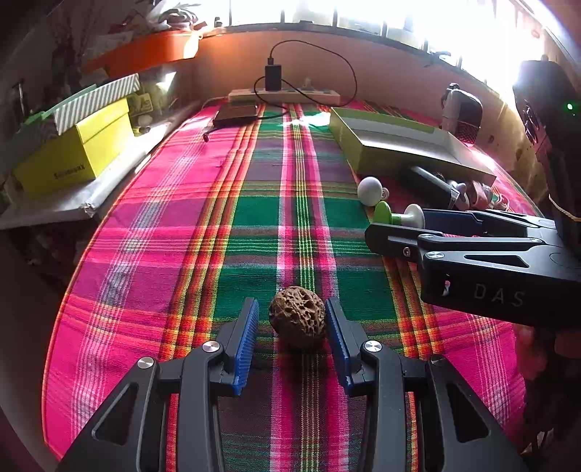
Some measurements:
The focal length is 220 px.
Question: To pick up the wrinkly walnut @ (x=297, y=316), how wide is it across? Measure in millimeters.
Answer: 28 mm

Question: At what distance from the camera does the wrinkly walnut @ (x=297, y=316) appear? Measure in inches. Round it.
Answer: 4 in

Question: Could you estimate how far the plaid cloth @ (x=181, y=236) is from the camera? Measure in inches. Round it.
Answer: 6 in

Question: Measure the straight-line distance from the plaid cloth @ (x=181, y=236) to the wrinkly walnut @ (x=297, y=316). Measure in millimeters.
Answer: 115 mm

